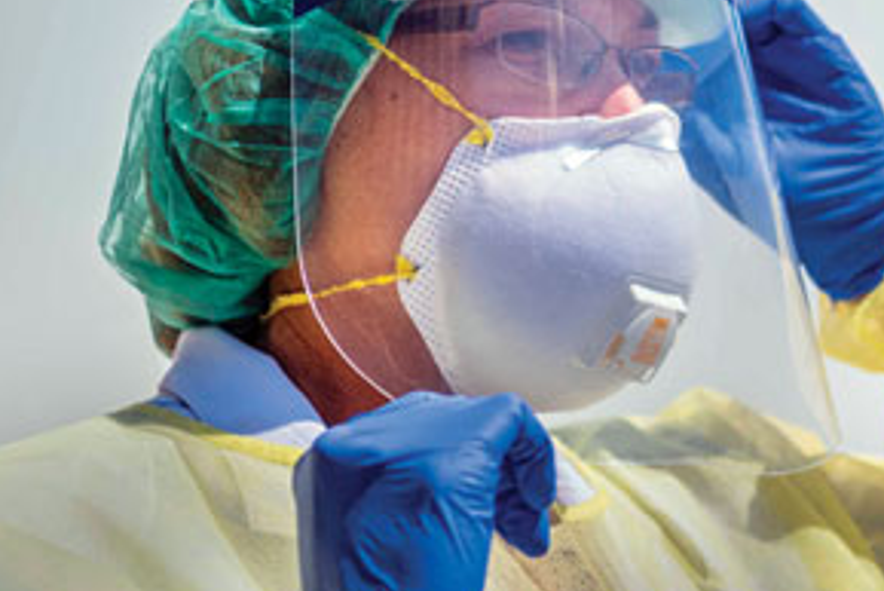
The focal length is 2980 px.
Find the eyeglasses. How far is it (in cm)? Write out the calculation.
Location: (558, 47)
Edge pixels: (402, 13), (695, 84)
Apparent span = √((695 - 402)² + (84 - 13)²) = 301 px
Actual span ≈ 11.7 cm
Distance = focal length × actual span / apparent span = 2980 × 11.7 / 301 = 115.8 cm
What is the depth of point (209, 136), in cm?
117.8
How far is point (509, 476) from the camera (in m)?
1.107
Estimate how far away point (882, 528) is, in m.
1.366
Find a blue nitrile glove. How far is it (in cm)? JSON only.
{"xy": [830, 148], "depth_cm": 134.1}
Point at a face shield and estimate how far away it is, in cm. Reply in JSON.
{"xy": [552, 157], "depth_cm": 114.0}
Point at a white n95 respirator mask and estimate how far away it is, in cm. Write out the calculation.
Location: (555, 258)
Edge pixels: (445, 378), (677, 117)
Apparent span = √((677 - 445)² + (378 - 117)²) = 349 px
Actual span ≈ 13.3 cm
Distance = focal length × actual span / apparent span = 2980 × 13.3 / 349 = 113.6 cm
